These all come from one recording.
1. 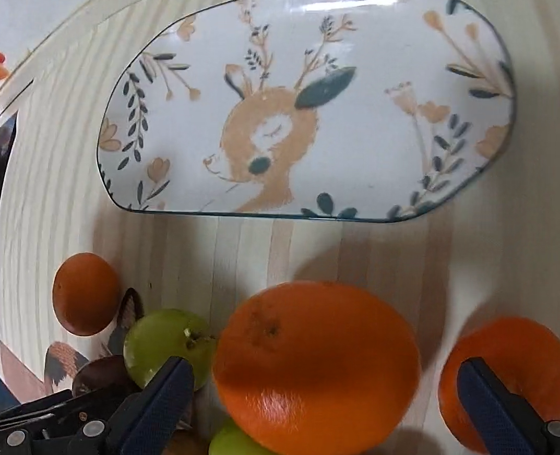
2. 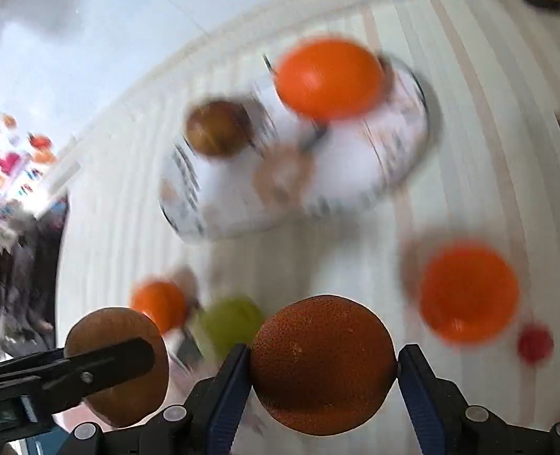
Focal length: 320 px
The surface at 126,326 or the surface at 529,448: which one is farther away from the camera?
surface at 126,326
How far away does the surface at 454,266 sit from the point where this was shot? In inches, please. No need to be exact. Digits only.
6
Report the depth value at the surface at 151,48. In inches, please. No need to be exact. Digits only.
15
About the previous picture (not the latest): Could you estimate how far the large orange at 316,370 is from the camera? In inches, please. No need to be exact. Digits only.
4
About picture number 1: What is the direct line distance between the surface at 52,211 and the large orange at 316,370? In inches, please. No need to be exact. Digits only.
13
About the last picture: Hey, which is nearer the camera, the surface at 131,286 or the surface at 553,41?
surface at 553,41
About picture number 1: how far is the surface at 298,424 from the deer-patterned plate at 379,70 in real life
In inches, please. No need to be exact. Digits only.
7
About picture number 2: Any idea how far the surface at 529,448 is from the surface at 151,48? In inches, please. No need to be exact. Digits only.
20
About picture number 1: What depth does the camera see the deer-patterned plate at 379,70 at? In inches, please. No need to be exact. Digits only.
6
